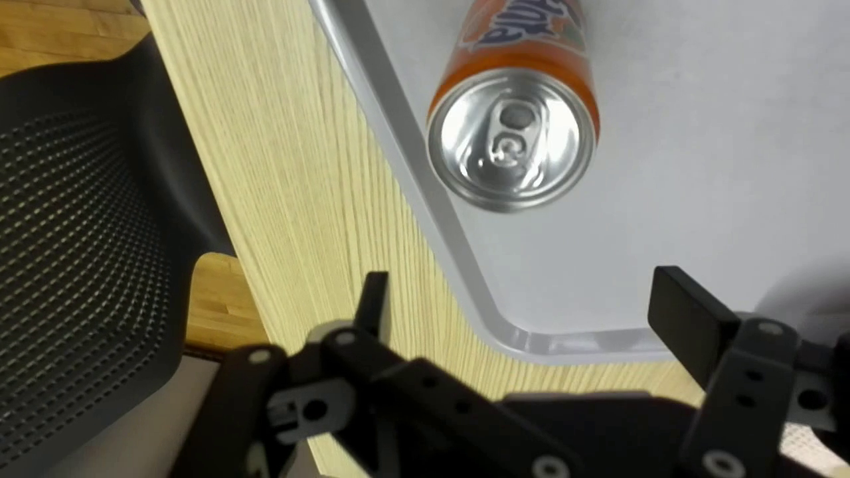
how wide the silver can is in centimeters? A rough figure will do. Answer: Roughly 5 cm
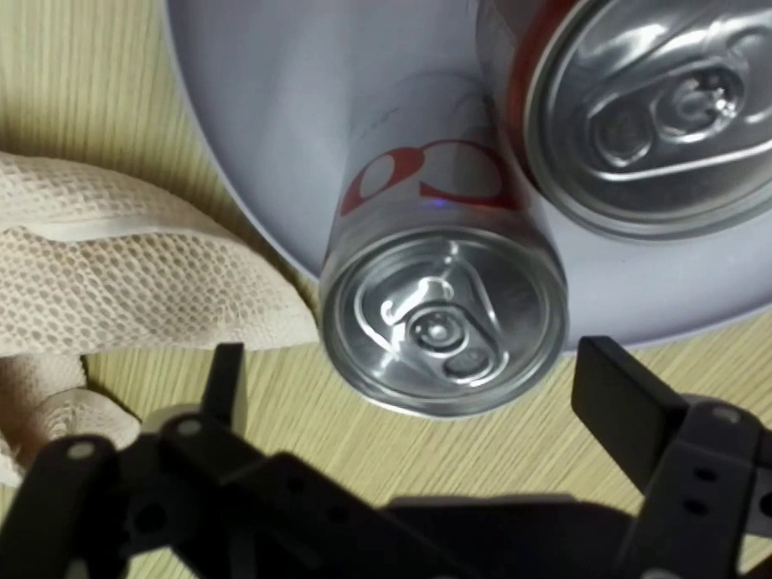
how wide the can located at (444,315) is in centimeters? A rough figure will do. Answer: Roughly 5 cm
